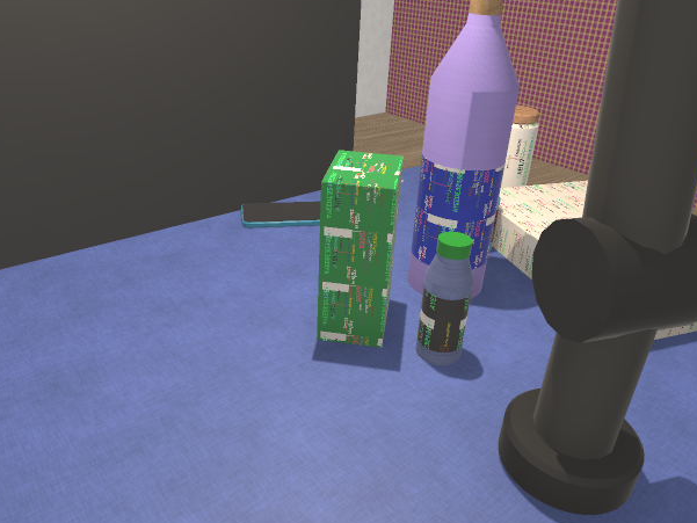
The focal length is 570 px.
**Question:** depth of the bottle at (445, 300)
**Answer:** Depth: 20.0in.

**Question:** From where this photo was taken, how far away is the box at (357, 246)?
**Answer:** It's roughly 20.2in from the lens.

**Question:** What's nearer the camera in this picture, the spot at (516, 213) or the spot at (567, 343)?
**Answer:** That would be the spot at (567, 343).

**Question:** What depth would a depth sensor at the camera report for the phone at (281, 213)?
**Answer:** Approximately 31.9in.

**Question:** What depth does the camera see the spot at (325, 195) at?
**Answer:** About 19.4in from the camera.

